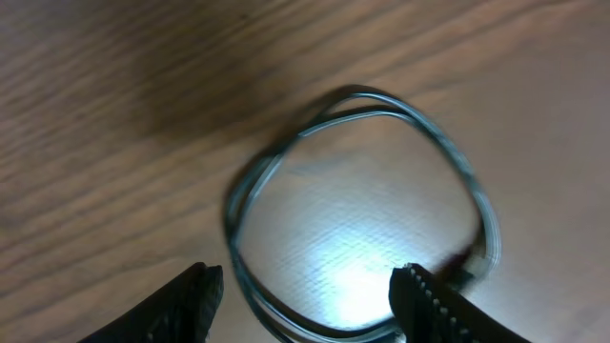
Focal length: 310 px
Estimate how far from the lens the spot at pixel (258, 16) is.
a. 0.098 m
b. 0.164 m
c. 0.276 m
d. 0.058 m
b
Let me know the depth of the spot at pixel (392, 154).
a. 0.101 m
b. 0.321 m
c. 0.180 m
c
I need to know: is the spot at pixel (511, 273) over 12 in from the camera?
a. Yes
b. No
b
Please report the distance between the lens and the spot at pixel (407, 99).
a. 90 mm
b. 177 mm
b
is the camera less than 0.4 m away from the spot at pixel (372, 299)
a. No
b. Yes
b
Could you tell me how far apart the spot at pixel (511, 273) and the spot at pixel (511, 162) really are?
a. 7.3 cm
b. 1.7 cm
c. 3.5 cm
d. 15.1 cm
a
